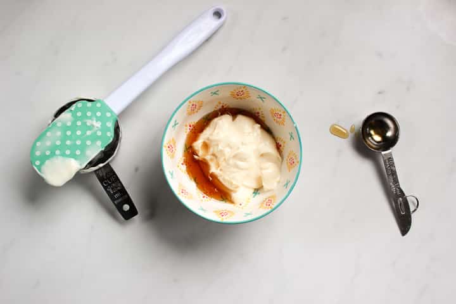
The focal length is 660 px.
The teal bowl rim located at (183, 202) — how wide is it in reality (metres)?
0.131

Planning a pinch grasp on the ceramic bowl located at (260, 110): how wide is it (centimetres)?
13.5

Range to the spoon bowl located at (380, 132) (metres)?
0.680

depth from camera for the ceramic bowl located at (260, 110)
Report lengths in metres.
0.653

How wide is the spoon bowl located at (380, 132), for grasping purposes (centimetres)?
4.1

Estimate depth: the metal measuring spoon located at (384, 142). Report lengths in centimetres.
68.1

